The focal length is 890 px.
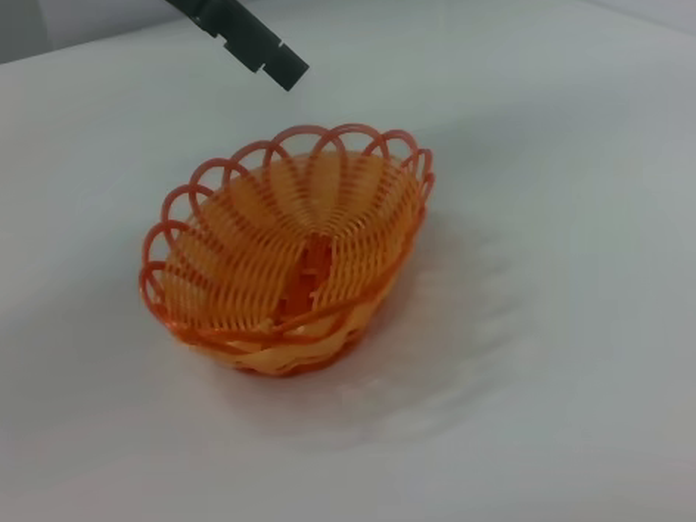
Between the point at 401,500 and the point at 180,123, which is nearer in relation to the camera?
the point at 401,500

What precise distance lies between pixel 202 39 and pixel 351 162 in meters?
0.388

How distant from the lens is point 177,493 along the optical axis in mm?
317

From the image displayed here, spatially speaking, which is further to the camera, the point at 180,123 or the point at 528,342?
the point at 180,123

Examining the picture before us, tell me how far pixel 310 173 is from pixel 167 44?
38.8 centimetres

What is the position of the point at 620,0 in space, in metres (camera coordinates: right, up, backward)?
(0.211, 0.202, -0.693)

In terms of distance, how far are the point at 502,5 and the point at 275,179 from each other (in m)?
0.393

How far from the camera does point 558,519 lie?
28.6cm

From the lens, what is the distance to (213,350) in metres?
0.342

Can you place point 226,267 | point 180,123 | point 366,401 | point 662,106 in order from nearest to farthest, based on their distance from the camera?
point 366,401, point 226,267, point 662,106, point 180,123

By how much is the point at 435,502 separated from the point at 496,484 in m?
0.021

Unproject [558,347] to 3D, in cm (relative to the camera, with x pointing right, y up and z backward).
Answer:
(8.3, -3.4, -35.8)

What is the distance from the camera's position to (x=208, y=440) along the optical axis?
1.110 ft

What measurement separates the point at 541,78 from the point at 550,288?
25.3 cm

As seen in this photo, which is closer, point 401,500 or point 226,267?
point 401,500

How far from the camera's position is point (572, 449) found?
0.311 m

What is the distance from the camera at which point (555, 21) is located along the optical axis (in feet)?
2.297

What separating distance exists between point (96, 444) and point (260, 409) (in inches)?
2.48

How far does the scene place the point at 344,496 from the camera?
1.002 feet

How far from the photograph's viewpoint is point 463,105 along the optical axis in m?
0.581

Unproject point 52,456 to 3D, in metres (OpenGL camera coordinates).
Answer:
(-0.112, -0.074, -0.342)

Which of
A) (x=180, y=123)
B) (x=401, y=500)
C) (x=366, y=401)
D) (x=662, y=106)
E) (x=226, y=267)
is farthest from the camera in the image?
(x=180, y=123)

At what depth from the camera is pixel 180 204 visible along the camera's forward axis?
1.657 feet
